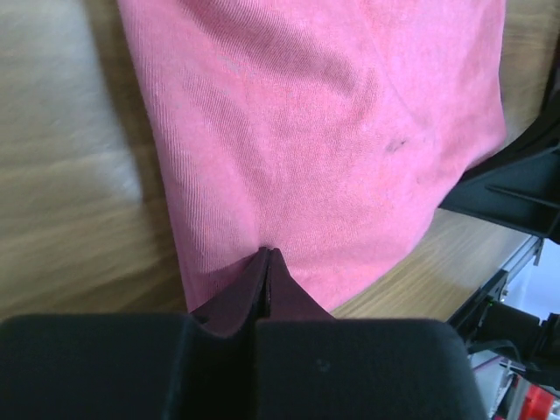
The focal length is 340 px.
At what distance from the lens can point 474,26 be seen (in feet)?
0.76

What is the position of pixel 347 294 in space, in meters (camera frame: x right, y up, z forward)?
(0.037, -0.045, 0.195)

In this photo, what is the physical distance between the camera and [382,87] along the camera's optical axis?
0.555ft

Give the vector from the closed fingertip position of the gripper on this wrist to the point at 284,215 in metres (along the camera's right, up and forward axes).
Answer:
(0.007, 0.016, 0.001)

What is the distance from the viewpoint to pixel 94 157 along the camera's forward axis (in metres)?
0.10

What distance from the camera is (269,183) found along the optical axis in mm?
141

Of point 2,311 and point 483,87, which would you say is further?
point 483,87

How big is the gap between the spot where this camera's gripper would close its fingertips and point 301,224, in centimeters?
2.1

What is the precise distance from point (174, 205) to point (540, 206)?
253 mm

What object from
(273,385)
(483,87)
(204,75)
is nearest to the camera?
(273,385)

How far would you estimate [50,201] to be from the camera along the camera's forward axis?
0.307 feet

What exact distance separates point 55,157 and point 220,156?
4.9 cm

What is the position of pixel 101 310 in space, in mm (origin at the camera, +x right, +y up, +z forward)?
(-60, -31, 112)

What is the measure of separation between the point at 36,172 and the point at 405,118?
0.18 metres

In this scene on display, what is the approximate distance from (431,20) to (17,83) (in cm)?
20.4

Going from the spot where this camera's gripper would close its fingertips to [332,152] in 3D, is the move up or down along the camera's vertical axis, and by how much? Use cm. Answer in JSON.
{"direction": "up", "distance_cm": 4.6}

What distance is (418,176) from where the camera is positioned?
218mm

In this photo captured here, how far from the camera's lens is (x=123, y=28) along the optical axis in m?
0.09

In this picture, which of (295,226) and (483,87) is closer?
(295,226)

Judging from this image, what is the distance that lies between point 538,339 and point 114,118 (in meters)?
0.47

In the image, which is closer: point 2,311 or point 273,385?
point 273,385

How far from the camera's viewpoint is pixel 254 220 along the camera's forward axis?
13.9 cm

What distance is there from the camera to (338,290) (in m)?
0.19

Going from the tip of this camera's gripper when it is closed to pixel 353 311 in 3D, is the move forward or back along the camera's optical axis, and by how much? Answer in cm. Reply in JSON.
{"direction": "forward", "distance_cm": 8.2}

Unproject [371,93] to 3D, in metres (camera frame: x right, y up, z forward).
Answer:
(0.043, 0.059, 0.165)

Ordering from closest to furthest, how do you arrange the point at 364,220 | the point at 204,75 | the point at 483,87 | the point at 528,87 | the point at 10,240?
the point at 10,240, the point at 204,75, the point at 364,220, the point at 483,87, the point at 528,87
